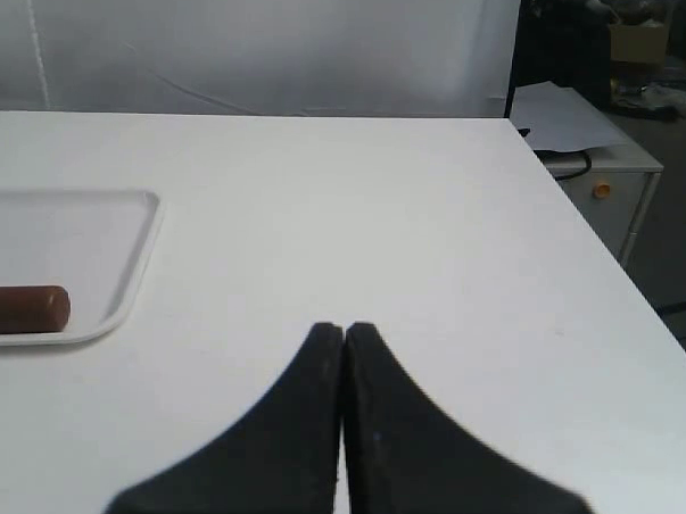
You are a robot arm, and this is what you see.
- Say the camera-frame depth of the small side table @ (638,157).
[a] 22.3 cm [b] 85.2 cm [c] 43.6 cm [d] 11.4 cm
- b
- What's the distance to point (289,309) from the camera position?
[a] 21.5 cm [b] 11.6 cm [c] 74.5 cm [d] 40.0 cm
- d
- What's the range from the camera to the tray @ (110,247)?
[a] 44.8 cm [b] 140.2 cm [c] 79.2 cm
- a
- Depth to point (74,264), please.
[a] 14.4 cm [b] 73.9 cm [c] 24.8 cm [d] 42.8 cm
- d
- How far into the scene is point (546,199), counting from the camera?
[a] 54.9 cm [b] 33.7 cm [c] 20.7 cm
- a
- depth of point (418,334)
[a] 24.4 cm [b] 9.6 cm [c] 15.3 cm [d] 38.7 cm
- d
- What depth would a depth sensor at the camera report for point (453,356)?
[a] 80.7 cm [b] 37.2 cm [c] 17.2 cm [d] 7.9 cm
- b
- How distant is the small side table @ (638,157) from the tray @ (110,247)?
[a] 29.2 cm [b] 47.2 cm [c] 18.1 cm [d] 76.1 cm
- d
